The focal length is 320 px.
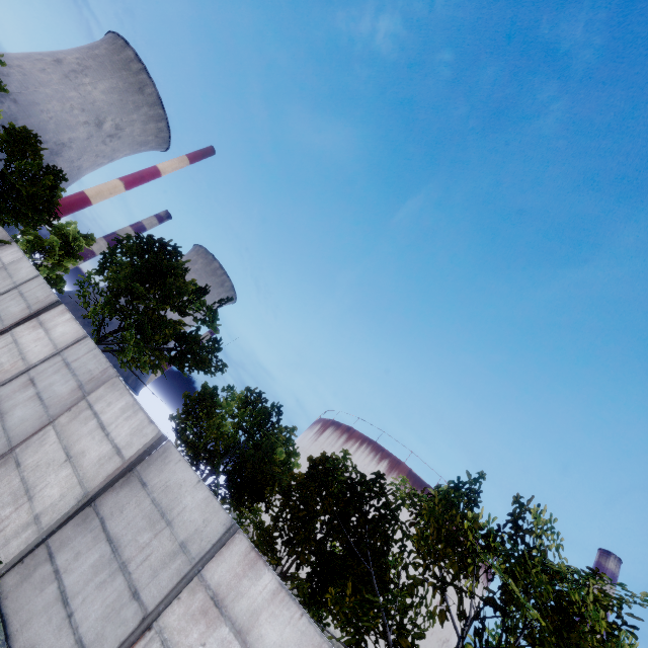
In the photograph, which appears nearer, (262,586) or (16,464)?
(262,586)

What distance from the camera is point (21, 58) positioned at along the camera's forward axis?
205 ft

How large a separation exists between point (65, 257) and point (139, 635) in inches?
805

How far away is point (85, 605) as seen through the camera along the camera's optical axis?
5.78 metres

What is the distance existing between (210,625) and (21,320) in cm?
1237

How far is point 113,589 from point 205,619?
73.8 inches

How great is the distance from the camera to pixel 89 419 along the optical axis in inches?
331

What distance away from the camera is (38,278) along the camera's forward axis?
45.5 ft

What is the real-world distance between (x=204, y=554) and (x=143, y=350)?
10.7m

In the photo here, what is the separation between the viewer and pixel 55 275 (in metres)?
19.2

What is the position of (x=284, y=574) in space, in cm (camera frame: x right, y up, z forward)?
(-109, -685, 885)

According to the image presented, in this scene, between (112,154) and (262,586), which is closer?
(262,586)

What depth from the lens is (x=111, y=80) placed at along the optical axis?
69.3m

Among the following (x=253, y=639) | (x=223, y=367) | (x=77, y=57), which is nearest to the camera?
(x=253, y=639)

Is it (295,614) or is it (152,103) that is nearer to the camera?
(295,614)

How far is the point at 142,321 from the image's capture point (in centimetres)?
1349

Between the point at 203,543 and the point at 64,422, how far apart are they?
5.24 metres

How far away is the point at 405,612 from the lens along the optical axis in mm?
6695

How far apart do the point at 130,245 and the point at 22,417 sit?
8.05m

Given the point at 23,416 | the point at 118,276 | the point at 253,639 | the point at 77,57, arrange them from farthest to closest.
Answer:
the point at 77,57, the point at 118,276, the point at 23,416, the point at 253,639

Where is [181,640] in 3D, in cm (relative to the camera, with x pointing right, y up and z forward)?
(-233, -519, 531)

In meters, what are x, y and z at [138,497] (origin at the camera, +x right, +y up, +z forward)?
(-4.03, -3.77, 7.03)

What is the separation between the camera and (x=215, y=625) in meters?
5.40
